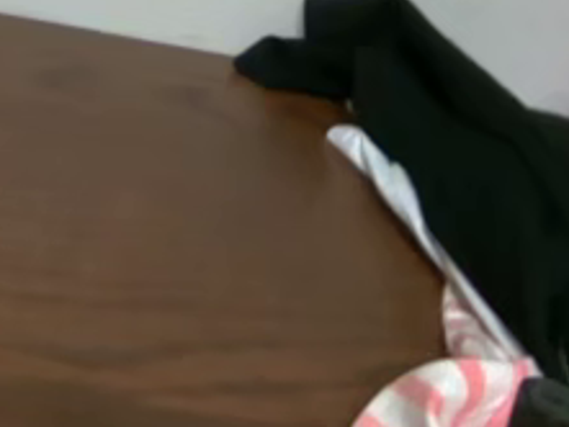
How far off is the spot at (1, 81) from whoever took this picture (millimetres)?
491
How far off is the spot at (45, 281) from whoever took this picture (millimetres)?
362
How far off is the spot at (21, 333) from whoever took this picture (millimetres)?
332
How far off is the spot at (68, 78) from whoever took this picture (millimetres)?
516
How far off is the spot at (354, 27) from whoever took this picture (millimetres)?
604
